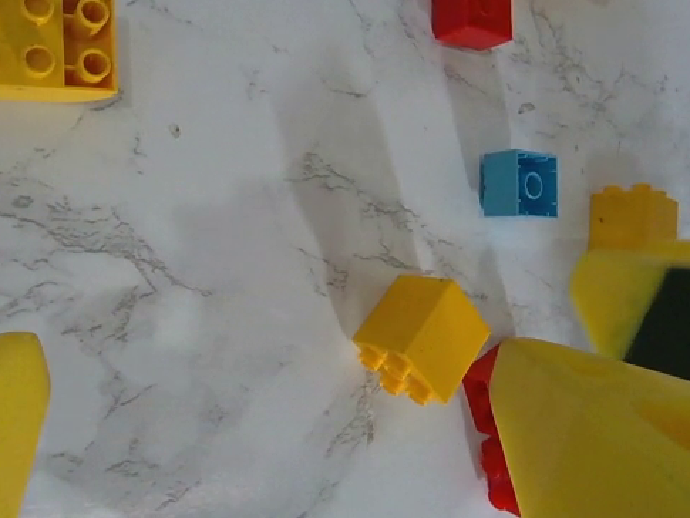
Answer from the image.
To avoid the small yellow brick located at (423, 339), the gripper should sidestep left.
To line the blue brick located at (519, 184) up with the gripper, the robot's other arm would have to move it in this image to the left.
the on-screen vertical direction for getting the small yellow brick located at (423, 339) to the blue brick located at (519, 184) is up
